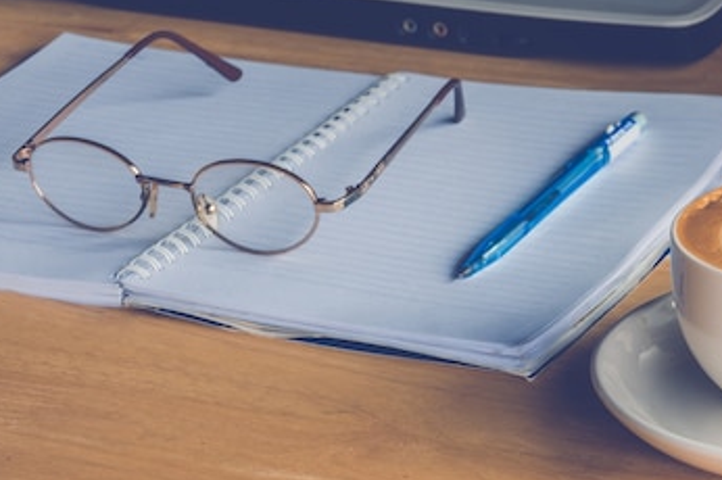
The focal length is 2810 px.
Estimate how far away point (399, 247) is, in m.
0.977
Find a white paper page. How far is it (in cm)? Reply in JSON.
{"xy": [458, 209], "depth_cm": 100.0}
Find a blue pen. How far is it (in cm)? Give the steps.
Pixel: (554, 193)
Opposite edges: (458, 278), (645, 117)
Size in the image = sqrt((645 - 458)^2 + (278 - 117)^2) = 247 px
Actual size: about 8.8 cm
Distance = focal length * actual size / size in the image = 2810 * 8.8 / 247 = 100.1 cm
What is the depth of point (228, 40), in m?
1.171
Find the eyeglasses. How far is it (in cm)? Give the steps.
Pixel: (213, 190)
Opposite edges: (13, 165), (460, 120)
Size in the image = sqrt((460 - 13)^2 + (165 - 120)^2) = 449 px
Actual size: about 16.3 cm
Distance = focal length * actual size / size in the image = 2810 * 16.3 / 449 = 102.0 cm
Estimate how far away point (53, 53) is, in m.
1.149
